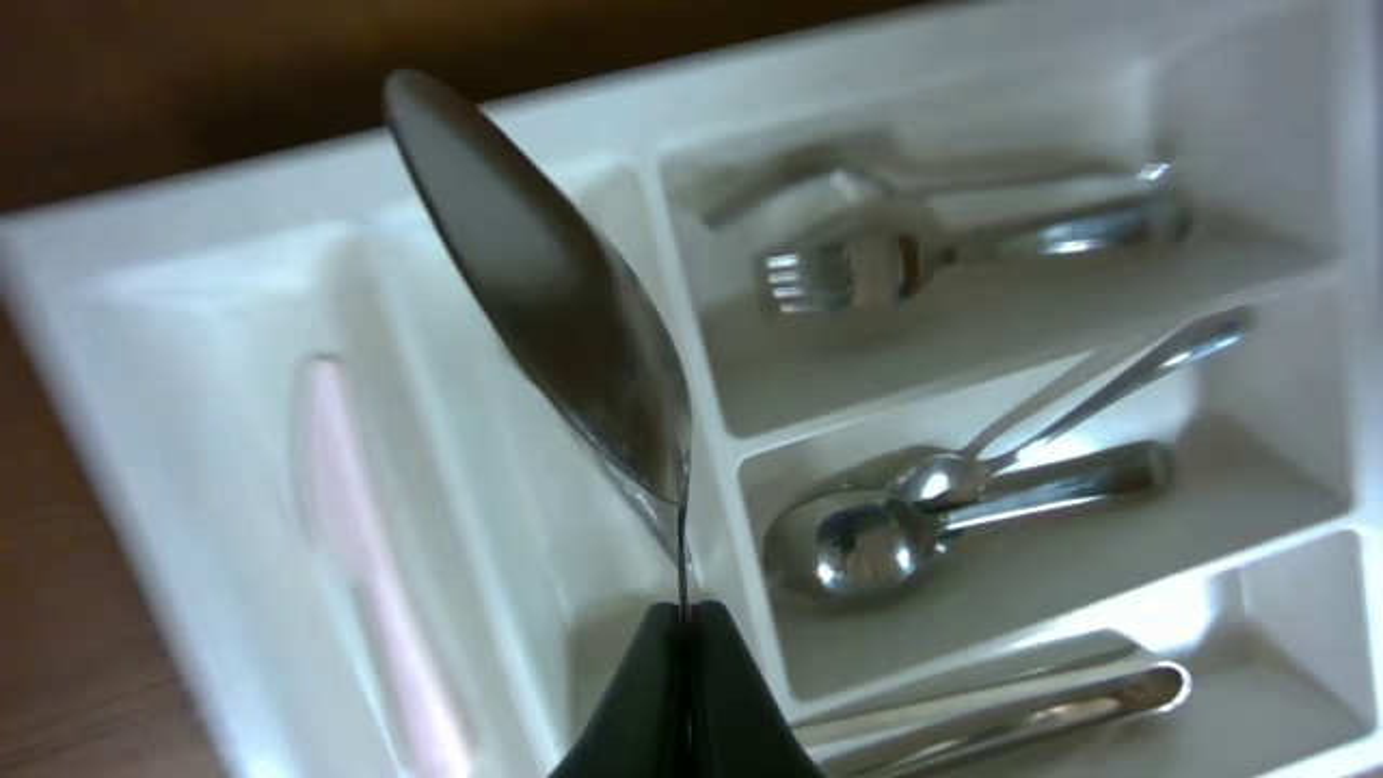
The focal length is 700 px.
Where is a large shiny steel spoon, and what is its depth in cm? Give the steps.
Position in the image: (943, 478)
Edges: (906, 500), (1246, 330)
Apparent span = √((1246 - 906)² + (500 - 330)²) = 380 px
Real span ≈ 16.1 cm
Distance = focal length · real span / apparent span = 700 · 16.1 / 380 = 29.7 cm
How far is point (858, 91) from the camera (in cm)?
22.3
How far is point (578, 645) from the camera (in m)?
0.286
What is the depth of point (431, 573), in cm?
27.2
